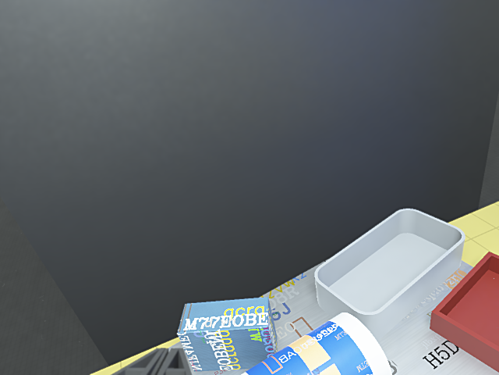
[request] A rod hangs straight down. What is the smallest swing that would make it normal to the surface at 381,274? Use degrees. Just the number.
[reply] 0
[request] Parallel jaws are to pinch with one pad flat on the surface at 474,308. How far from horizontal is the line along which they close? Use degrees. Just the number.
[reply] 90
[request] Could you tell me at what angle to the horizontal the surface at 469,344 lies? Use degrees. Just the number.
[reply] 90
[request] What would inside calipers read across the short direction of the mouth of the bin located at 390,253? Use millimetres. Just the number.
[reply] 73
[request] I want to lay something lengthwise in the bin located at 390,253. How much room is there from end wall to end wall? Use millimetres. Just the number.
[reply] 154
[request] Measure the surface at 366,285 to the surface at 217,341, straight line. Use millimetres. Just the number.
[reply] 173
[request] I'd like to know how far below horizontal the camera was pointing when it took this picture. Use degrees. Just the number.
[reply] 31
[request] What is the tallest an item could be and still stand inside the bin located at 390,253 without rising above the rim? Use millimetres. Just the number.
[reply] 35
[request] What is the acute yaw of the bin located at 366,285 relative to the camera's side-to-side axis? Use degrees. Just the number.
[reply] 35
